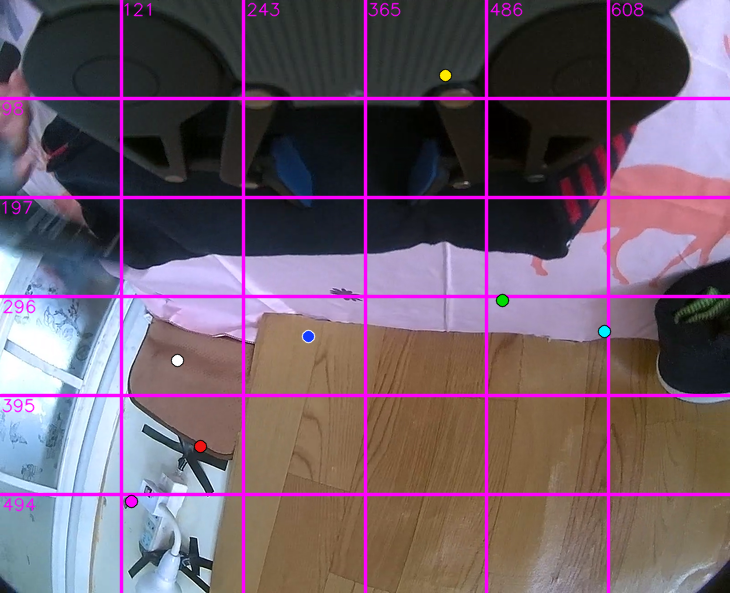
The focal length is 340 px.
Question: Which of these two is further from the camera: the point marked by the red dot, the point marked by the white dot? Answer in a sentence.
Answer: Of the two, the point marked by the red dot and the point marked by the white dot, the farther is the point marked by the white dot.

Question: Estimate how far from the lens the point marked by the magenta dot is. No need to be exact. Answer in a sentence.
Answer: Relative to the camera, the point marked by the magenta dot sits at a depth of 17 in.

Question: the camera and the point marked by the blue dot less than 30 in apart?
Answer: yes

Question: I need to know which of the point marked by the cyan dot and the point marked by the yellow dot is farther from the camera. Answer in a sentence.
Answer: Checking the point marked by the cyan dot against the point marked by the yellow dot, the farther from the camera turns out to be the point marked by the cyan dot.

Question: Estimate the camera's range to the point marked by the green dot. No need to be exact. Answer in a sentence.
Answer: Relative to the camera, the point marked by the green dot sits at a depth of 11 in.

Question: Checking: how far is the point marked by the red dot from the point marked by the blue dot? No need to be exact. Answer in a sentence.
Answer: As the crow flies, the point marked by the red dot to the point marked by the blue dot is 10 in.

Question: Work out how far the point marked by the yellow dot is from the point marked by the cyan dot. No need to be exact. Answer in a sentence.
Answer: The segment joining the point marked by the yellow dot and the point marked by the cyan dot has a length of 14 in.

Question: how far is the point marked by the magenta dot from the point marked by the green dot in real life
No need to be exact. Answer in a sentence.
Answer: The real-world distance between the point marked by the green dot and the point marked by the magenta dot is approximately 27 in.

